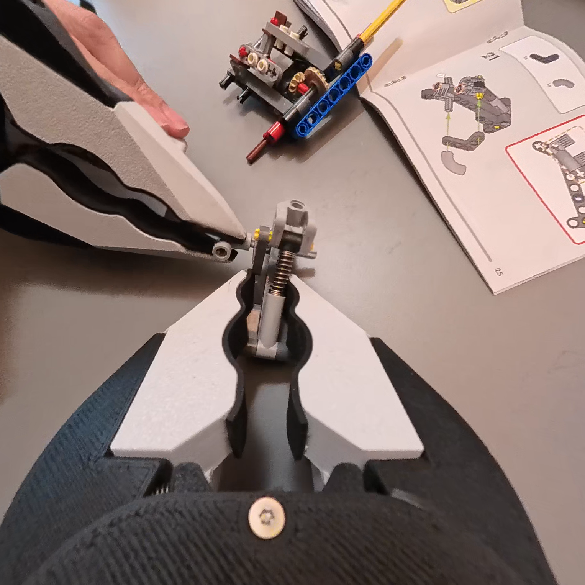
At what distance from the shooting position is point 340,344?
0.092 metres

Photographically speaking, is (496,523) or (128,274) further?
(128,274)

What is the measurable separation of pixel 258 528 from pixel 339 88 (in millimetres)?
193

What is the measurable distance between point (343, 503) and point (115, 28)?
32.9 cm

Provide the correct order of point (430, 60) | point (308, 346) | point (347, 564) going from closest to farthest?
point (347, 564)
point (308, 346)
point (430, 60)

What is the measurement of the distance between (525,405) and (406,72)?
0.616 feet

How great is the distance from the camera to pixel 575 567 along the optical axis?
117 mm

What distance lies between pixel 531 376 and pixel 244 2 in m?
0.294

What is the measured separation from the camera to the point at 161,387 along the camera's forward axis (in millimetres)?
73

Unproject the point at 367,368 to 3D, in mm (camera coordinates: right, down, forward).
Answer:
(19, 21, 84)

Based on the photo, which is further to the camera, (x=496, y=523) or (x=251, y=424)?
(x=251, y=424)

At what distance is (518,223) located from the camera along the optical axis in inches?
6.29

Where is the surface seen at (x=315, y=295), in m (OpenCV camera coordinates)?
(0.007, 0.002, 0.114)

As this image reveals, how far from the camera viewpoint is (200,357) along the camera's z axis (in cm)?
8.3

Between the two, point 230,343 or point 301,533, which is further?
point 230,343

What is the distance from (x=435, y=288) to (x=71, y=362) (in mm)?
187

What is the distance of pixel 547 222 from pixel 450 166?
52 mm

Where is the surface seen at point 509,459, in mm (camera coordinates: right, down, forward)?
(85, 67, 129)

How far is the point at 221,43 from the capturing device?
8.55 inches

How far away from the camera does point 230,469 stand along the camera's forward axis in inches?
5.16

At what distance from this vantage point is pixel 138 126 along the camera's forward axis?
0.355 ft

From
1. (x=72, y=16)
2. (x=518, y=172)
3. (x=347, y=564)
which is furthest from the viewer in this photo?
(x=518, y=172)

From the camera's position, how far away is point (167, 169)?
0.115 metres
